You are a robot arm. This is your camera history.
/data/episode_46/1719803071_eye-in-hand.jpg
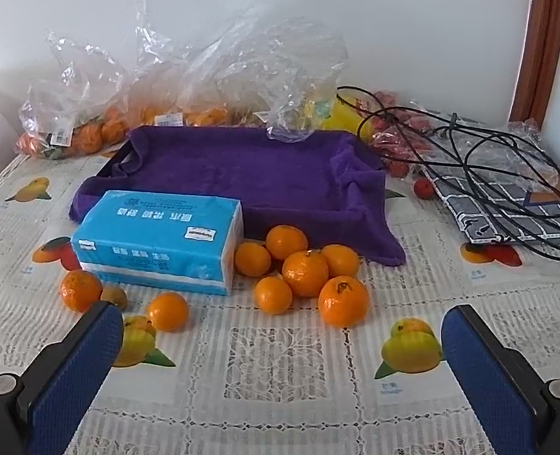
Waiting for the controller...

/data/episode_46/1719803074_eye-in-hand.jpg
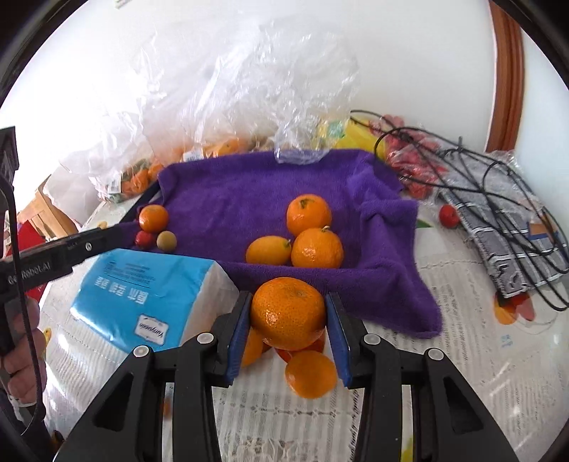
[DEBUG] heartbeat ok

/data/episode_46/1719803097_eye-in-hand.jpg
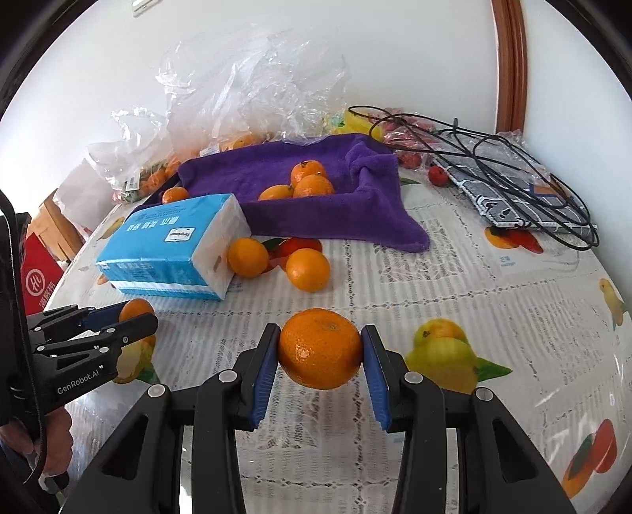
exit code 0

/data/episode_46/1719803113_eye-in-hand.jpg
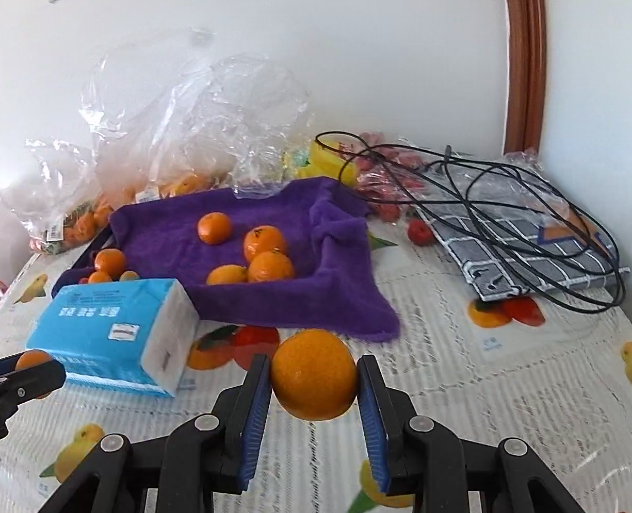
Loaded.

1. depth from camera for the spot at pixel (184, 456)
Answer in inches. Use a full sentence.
The range from the camera to the spot at pixel (184, 456) is 2.3 inches.
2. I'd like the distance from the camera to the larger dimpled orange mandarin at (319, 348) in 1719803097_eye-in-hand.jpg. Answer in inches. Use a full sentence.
The camera sees the larger dimpled orange mandarin at (319, 348) in 1719803097_eye-in-hand.jpg at a depth of 3.7 inches.
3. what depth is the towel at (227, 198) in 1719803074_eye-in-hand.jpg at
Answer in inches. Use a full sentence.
Looking through the camera, the towel at (227, 198) in 1719803074_eye-in-hand.jpg is about 11.3 inches away.
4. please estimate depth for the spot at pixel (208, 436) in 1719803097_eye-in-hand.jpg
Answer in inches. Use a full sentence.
Relative to the camera, the spot at pixel (208, 436) in 1719803097_eye-in-hand.jpg sits at a depth of 1.9 inches.
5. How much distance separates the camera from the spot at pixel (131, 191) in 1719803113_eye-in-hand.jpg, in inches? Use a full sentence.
The spot at pixel (131, 191) in 1719803113_eye-in-hand.jpg lies at roughly 17.5 inches from the camera.
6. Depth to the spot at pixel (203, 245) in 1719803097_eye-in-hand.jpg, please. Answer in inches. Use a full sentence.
The camera sees the spot at pixel (203, 245) in 1719803097_eye-in-hand.jpg at a depth of 6.5 inches.
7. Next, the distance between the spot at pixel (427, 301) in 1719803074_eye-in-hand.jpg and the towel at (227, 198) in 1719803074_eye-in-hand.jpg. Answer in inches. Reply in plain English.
Straight-line distance, the spot at pixel (427, 301) in 1719803074_eye-in-hand.jpg to the towel at (227, 198) in 1719803074_eye-in-hand.jpg: 10.3 inches.
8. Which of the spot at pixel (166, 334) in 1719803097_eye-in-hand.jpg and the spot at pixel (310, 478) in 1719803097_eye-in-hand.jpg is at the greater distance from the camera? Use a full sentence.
From the camera's viewpoint, the farther of the spot at pixel (166, 334) in 1719803097_eye-in-hand.jpg and the spot at pixel (310, 478) in 1719803097_eye-in-hand.jpg is the spot at pixel (166, 334) in 1719803097_eye-in-hand.jpg.
